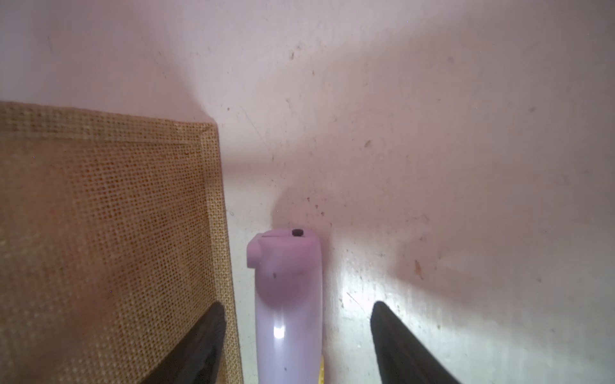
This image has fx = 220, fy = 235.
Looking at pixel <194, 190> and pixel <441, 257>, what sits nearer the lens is pixel <441, 257>.
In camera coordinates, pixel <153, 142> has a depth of 124 mm.
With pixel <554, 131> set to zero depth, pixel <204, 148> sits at 69 mm.
